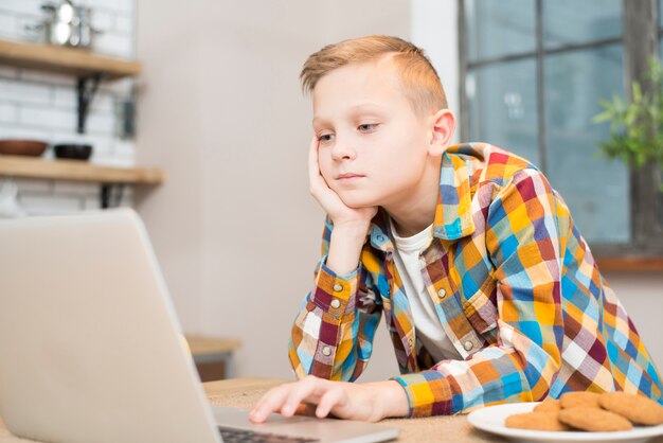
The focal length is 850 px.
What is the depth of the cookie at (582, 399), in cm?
85.5
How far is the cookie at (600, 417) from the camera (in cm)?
80.5
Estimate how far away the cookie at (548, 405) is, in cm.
88.0
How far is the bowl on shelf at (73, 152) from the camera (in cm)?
314.6
